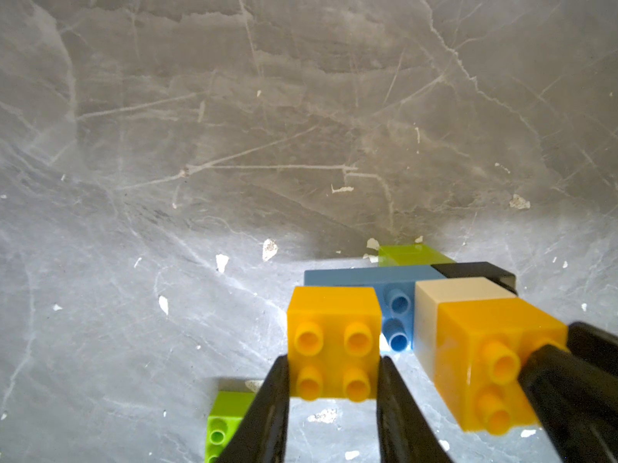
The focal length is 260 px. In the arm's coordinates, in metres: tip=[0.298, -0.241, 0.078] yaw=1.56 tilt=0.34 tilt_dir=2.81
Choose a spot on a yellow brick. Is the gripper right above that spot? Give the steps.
Yellow brick: pixel (333, 313)
Spot straight below the gripper: (328, 371)
Gap right in the image ≈ 0.001 m
Gap up in the image ≈ 0.025 m
Image right, in the arm's axes = (cos(yaw), sin(yaw)) = (cos(1.56), sin(1.56)) = (0.011, 1.000)
Image up, in the arm's axes = (-sin(yaw), cos(yaw)) = (-1.000, 0.011)
Move = gap right × image right + gap up × image up = 0.001 × (0.011, 1.000) + 0.025 × (-1.000, 0.011) = (-0.025, 0.001) m
Goal = tip + move = (0.298, -0.241) + (-0.025, 0.001) = (0.273, -0.240) m
Distance to move = √((-0.025)² + 0.001²) = 0.025 m
Lined up (within 0.02 m)? 0.025 ≥ 0.02, so no
